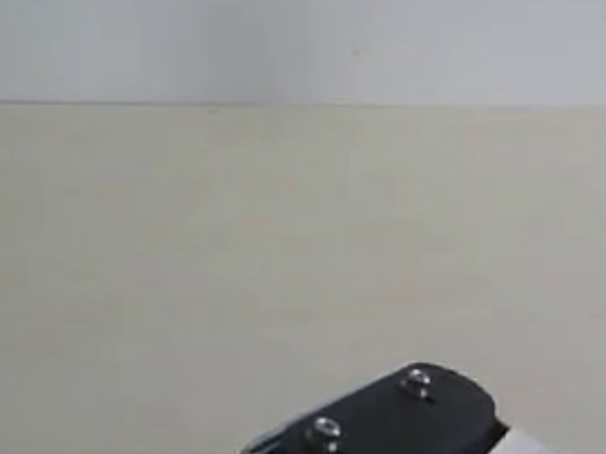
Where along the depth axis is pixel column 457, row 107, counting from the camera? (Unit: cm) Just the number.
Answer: 81.0
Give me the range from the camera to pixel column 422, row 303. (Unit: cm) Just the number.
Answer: 60.4
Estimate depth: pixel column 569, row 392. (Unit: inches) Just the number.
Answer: 22.6
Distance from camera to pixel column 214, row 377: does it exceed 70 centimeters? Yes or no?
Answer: No
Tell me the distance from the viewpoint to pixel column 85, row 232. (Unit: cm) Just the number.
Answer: 57.8
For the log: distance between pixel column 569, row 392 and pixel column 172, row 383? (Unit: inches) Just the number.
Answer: 8.4
